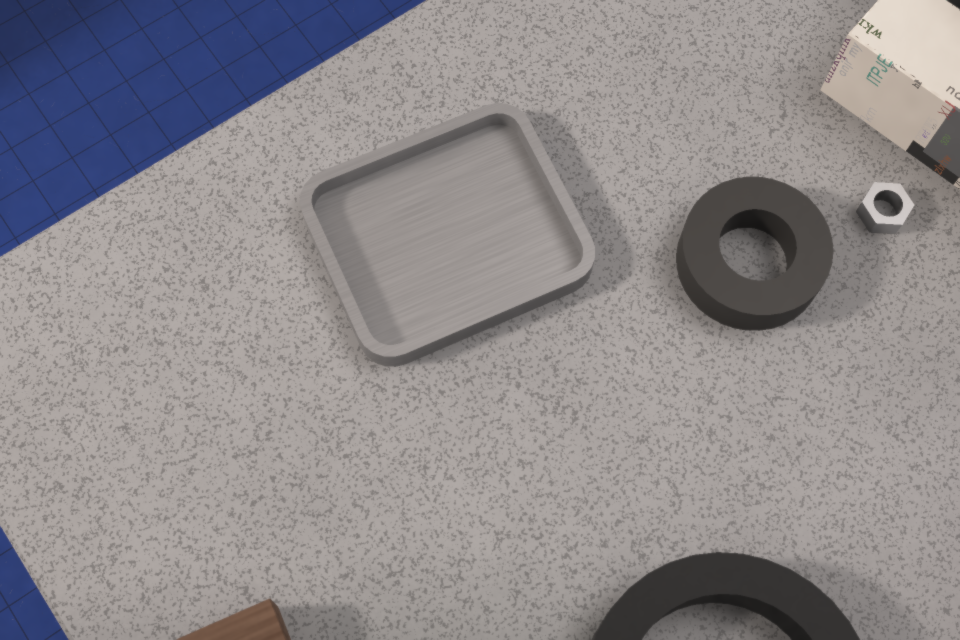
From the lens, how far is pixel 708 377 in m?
0.550

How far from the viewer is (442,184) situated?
57.5cm

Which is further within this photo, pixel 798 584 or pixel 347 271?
pixel 347 271

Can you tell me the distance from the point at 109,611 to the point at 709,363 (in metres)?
0.259

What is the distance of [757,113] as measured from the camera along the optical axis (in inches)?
23.30

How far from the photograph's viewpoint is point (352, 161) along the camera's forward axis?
0.567 metres

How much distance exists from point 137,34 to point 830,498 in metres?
1.220

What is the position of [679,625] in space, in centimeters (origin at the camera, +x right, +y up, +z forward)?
(7.7, -11.8, 51.5)

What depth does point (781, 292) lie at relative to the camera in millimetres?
542

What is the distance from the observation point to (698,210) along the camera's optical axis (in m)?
0.554

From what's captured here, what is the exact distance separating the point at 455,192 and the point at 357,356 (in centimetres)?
8.4

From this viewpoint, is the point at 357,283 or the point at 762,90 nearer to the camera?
the point at 357,283

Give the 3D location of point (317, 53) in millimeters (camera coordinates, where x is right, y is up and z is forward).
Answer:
(-188, 309, 1544)

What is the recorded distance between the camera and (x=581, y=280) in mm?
554

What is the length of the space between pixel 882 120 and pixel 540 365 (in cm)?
18.6

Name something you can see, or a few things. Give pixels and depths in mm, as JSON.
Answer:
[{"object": "tray", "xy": [446, 233], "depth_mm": 567}, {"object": "nut", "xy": [891, 197], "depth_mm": 573}]

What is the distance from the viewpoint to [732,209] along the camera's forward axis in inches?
21.84

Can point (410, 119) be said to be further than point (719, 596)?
Yes
